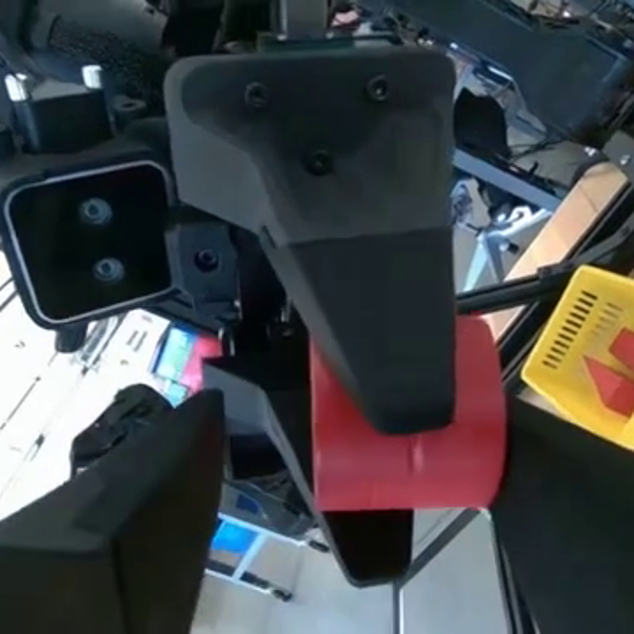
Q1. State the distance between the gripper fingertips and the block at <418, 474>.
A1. The gap is 24 mm.

